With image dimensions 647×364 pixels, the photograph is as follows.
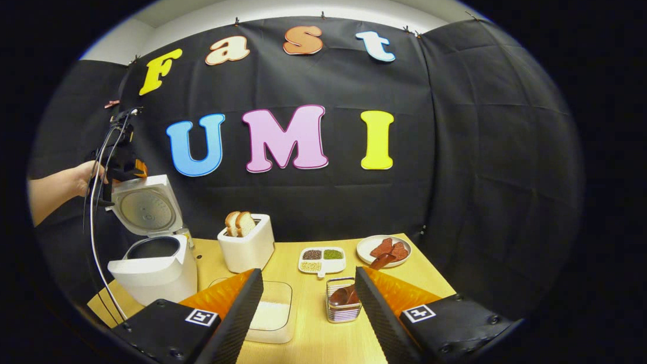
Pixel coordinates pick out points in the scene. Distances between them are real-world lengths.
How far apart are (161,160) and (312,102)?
2.593ft

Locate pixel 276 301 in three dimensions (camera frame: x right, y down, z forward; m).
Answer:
(-0.117, 0.359, 0.393)

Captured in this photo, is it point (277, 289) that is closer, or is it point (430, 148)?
point (277, 289)

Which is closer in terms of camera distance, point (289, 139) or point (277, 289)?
point (277, 289)

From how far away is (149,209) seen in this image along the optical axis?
1.333 feet

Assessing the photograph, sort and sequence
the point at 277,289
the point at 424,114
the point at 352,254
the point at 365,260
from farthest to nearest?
the point at 424,114
the point at 352,254
the point at 365,260
the point at 277,289

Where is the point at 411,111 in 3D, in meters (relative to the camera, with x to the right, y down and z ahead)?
(0.456, -0.409, 0.825)

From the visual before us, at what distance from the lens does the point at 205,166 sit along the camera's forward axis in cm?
71.3

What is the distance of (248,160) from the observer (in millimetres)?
748

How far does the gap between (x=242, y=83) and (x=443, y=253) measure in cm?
137.7

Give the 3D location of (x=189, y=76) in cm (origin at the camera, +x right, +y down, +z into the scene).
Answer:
(-62.8, -59.7, 58.7)

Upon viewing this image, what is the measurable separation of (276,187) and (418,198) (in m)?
0.718

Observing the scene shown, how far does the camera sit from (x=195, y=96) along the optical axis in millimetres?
635

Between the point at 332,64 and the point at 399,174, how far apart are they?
68.4 centimetres

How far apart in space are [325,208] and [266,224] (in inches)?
12.13

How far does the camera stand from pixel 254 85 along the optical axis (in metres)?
0.692

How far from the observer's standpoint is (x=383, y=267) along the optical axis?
0.528m

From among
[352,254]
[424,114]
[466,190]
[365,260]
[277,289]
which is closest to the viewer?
[277,289]

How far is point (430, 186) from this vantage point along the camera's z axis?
2.971 feet

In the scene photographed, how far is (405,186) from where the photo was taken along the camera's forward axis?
2.882ft

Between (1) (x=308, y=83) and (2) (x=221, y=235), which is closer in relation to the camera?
(2) (x=221, y=235)

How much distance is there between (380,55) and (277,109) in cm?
67.0

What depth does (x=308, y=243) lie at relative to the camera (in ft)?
2.388
